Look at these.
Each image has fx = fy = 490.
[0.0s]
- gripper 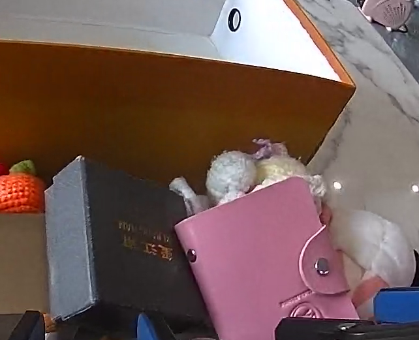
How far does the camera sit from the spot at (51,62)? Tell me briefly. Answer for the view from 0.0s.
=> Roughly 23.4 cm from the viewpoint.
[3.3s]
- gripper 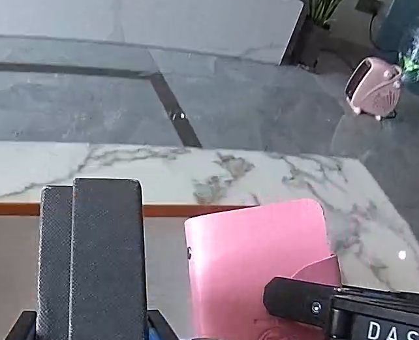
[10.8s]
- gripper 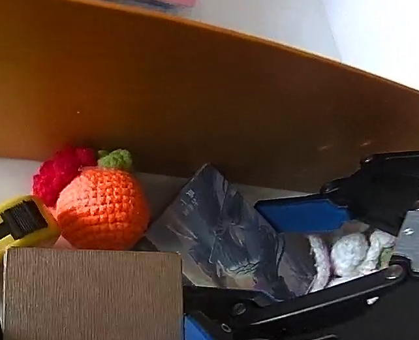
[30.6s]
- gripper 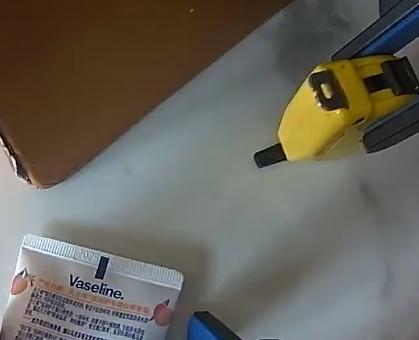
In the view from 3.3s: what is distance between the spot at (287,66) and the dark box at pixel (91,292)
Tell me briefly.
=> Somewhere around 210.7 cm.
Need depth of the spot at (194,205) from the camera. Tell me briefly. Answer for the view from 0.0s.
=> Its depth is about 27.9 cm.
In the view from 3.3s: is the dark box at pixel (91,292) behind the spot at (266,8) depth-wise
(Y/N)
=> N.
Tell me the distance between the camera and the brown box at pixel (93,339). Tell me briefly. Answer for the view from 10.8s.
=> Close to 13.2 cm.
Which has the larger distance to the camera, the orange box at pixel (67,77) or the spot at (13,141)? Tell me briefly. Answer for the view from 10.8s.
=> My answer is the spot at (13,141).
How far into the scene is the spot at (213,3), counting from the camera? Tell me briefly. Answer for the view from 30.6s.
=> Looks like 15.1 cm.
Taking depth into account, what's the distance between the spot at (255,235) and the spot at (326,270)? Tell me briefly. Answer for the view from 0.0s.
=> About 4.3 cm, straight-line.
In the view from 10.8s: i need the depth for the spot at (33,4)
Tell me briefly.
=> It's about 13.6 cm away.
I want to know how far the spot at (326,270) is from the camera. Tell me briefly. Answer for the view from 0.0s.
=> The spot at (326,270) sits about 24.9 cm away.
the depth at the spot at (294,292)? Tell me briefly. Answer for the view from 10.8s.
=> Close to 24.5 cm.
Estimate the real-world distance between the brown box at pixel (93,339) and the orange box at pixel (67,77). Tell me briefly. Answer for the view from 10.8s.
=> Approximately 9.4 cm.
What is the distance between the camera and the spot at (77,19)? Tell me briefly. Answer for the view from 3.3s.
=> Depth: 163.9 cm.
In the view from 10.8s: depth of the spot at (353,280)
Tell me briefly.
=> The depth is 16.8 cm.
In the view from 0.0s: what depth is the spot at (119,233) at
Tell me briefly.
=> Estimated at 21.5 cm.
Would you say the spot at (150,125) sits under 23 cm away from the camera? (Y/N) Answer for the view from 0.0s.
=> N.
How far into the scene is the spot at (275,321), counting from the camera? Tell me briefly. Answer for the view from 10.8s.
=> The spot at (275,321) sits about 16.7 cm away.
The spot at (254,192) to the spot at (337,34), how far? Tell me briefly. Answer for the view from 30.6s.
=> Just about 8.9 cm.
